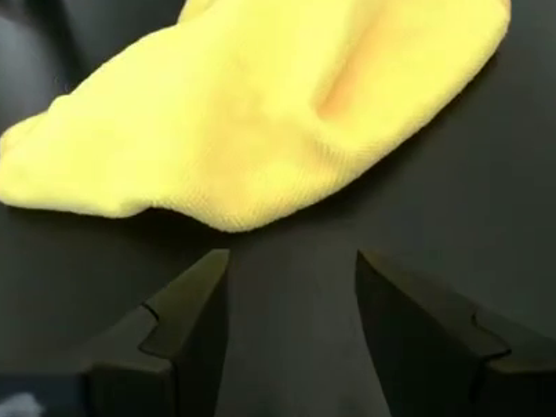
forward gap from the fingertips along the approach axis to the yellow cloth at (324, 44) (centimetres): 11.8
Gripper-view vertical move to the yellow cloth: up
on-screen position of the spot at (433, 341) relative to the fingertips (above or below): below
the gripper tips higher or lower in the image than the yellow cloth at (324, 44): lower
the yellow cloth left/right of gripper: right
